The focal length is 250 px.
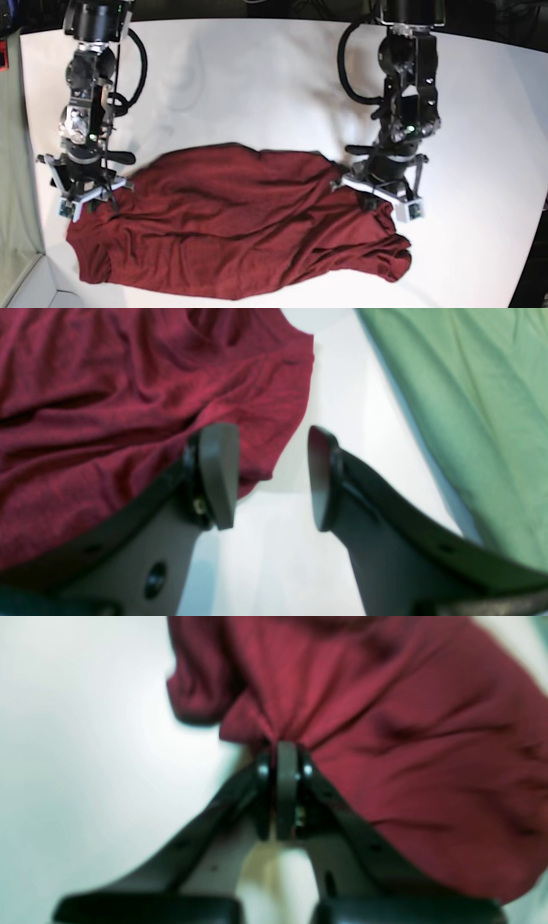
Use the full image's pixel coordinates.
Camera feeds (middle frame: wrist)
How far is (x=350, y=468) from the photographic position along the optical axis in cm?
8.4

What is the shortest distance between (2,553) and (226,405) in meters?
0.15

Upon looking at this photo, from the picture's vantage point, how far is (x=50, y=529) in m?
0.14

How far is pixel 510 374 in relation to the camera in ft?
0.85

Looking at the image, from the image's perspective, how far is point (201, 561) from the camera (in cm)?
15.0

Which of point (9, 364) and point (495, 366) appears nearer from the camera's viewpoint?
point (9, 364)

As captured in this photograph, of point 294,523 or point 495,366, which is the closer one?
point 294,523

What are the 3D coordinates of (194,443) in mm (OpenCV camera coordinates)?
(-28, -6, 87)

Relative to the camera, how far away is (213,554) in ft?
0.50

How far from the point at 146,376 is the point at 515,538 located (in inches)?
11.68

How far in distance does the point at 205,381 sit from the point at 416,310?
223mm

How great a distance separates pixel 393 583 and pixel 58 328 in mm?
268

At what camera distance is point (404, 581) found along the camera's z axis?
59mm

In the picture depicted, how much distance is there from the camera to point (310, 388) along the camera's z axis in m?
0.21

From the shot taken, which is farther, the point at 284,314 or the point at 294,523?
the point at 284,314

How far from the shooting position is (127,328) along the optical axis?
19.5 cm

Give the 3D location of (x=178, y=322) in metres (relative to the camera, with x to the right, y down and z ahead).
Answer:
(-0.078, -0.115, 0.204)
